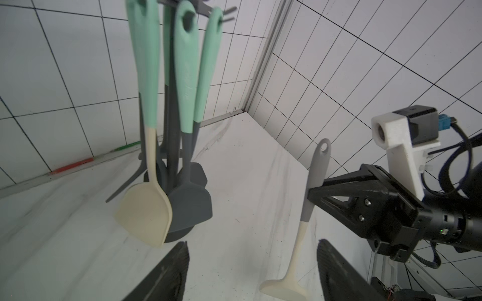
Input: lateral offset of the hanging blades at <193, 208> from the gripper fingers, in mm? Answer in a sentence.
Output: The sideways correction needed to align the end effector with the hanging blades at <193, 208> is 101 mm left.
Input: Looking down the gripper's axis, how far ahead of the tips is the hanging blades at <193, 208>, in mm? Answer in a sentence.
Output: Along the gripper's pointing direction, the hanging blades at <193, 208> lies ahead of the fingertips by 165 mm.
